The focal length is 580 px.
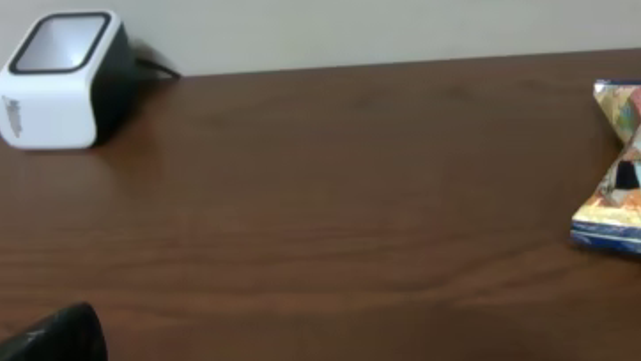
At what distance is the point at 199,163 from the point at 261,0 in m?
0.199

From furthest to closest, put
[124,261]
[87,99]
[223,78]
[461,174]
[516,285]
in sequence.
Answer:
[223,78]
[87,99]
[461,174]
[124,261]
[516,285]

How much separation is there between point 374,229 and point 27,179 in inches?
11.11

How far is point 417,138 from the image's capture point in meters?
0.459

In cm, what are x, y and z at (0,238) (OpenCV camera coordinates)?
(-21.5, 3.8, 41.9)

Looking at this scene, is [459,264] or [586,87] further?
[586,87]

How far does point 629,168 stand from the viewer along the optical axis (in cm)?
31.9

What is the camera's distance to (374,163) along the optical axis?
1.434ft

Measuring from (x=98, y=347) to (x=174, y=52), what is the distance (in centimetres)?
54.7

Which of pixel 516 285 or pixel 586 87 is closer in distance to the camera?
pixel 516 285

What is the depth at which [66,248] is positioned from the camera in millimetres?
400

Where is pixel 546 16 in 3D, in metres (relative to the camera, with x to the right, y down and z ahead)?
(0.232, -0.168, 0.559)

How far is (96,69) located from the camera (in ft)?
1.586

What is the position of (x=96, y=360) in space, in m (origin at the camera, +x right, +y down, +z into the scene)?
(-0.036, 0.029, 0.099)

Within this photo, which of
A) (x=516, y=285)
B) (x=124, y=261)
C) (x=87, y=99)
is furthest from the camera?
(x=87, y=99)

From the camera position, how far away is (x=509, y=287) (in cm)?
32.1

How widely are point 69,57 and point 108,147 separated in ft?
0.263

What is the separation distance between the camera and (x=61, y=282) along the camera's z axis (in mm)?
373

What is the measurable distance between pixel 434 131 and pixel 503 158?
0.217ft

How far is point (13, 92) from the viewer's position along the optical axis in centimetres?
48.2

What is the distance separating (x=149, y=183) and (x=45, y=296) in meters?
0.116

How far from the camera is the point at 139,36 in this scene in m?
0.603
